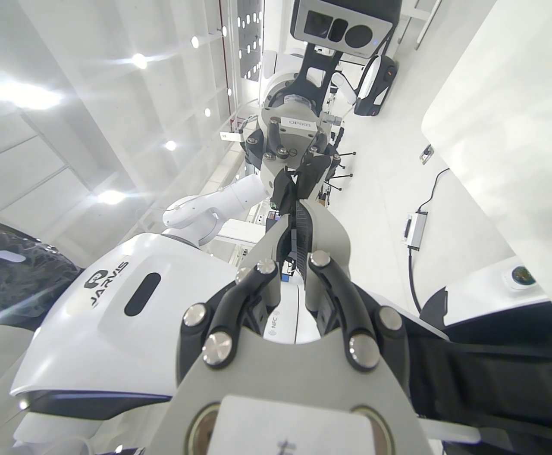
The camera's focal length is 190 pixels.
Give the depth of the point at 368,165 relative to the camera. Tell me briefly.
Roughly 104.5 inches.

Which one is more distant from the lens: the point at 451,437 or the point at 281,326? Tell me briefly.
That's the point at 451,437.

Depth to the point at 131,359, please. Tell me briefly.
The depth is 10.8 inches.

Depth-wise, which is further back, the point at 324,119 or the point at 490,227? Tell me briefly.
The farther one is the point at 490,227.

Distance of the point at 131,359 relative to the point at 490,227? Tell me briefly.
About 54.7 inches apart.

